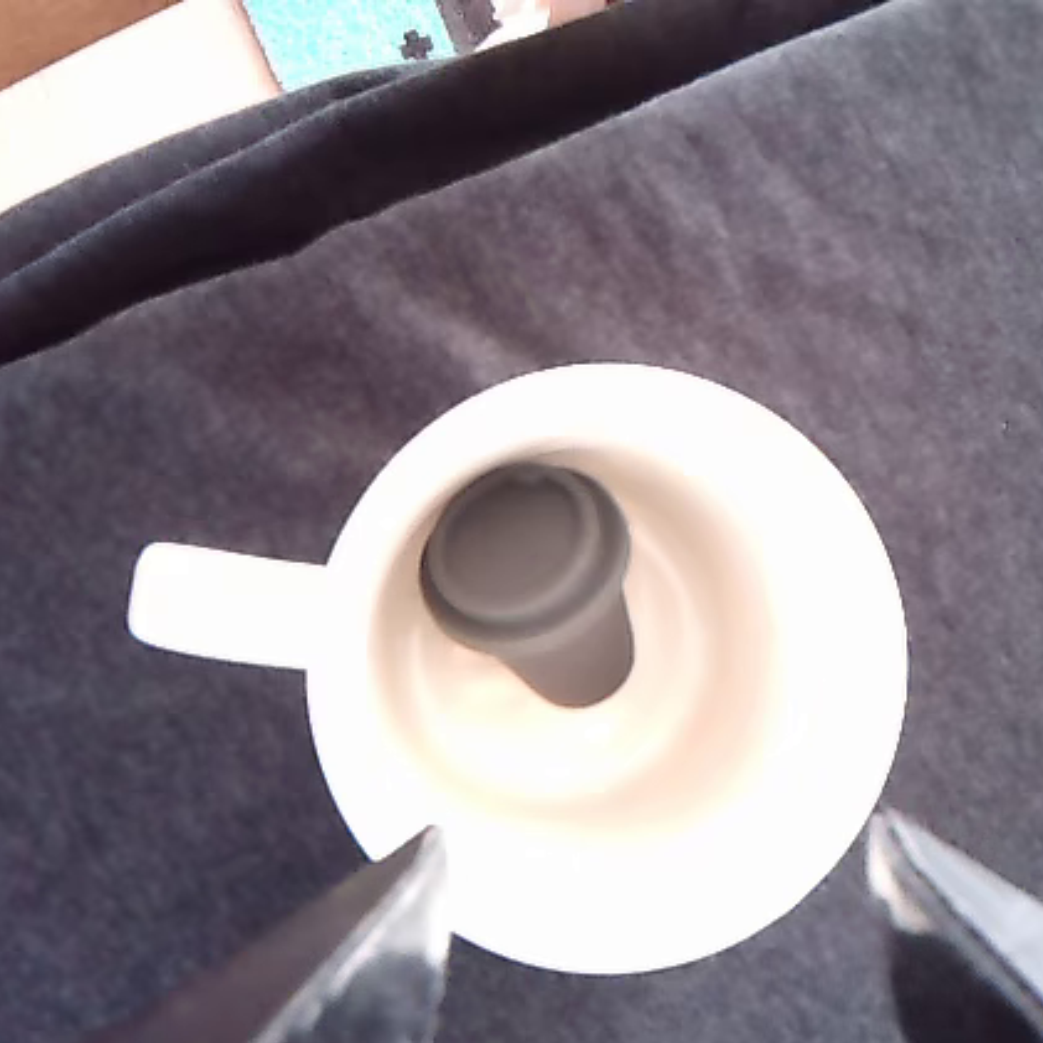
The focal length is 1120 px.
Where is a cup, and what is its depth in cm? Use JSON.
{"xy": [630, 831], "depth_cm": 17.7}
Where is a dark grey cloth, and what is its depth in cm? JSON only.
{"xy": [937, 229], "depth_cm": 24.1}
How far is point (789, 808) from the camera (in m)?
0.165
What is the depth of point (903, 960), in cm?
11.7
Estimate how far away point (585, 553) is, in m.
0.156
